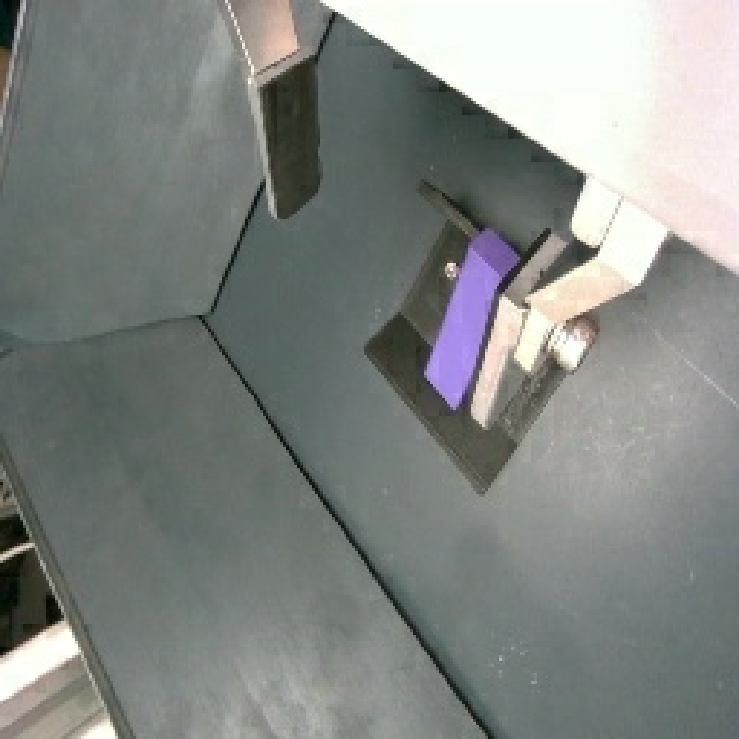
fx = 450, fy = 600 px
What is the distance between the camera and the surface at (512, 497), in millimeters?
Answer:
roughly 336 millimeters
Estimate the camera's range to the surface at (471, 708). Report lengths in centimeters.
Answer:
roughly 36 centimeters
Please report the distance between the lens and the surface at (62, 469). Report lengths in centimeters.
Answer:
roughly 42 centimeters
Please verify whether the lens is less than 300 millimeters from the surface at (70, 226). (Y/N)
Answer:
N
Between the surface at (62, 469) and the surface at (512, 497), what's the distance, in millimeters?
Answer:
roughly 403 millimeters
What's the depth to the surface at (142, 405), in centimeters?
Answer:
roughly 44 centimeters
